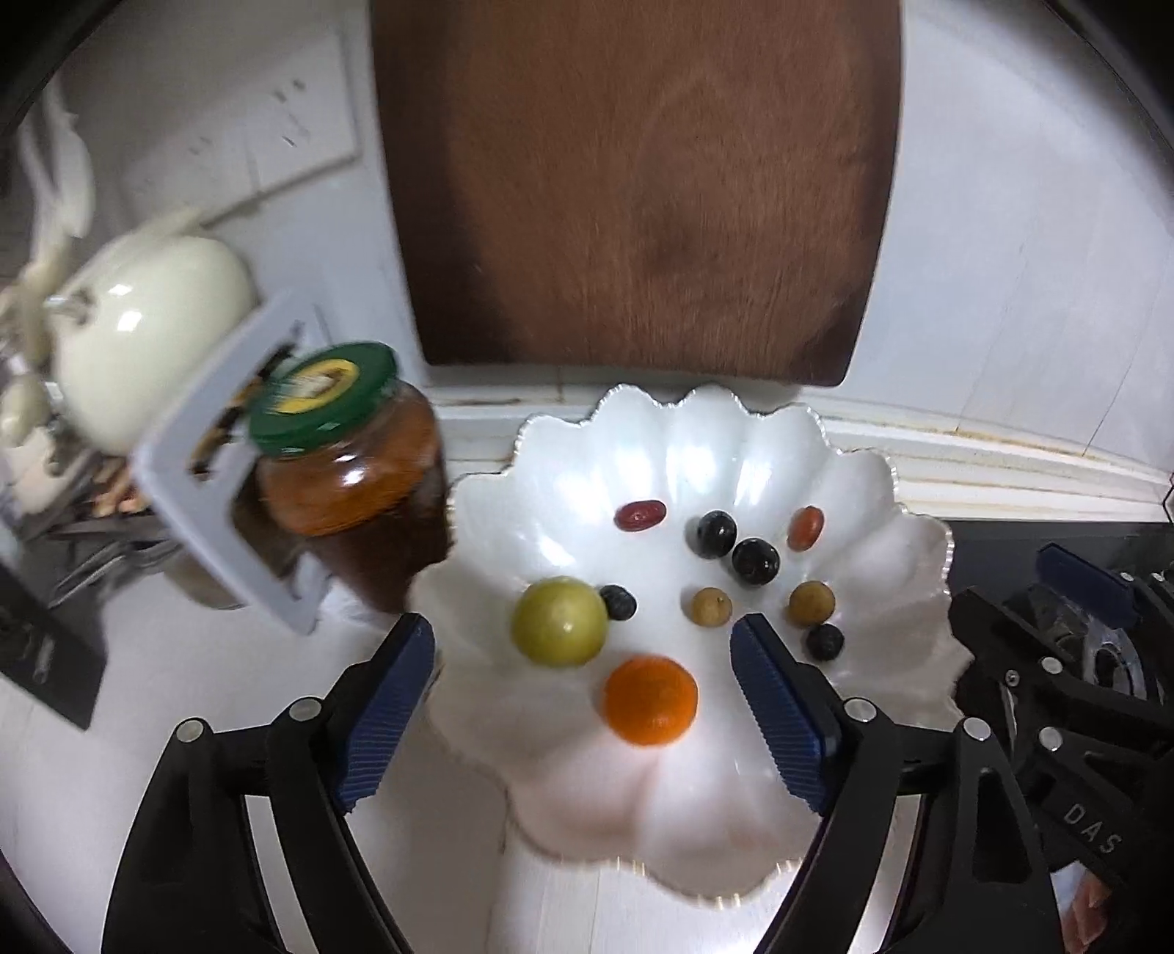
Input: To slide the green-lidded jar away from the centre of the photo, which side of it should you push on, left or right?
Output: right
Input: To increase the gap between the tan fruit located at (x=811, y=602) and the green-lidded jar by moving only the tan fruit located at (x=811, y=602), do I sweep it right or left in the image?
Output: right
Input: If you nudge a selection box from the green round fruit located at (x=560, y=621) to the tan fruit located at (x=811, y=602) on this image using arrow keys, do you press left or right?
Output: right
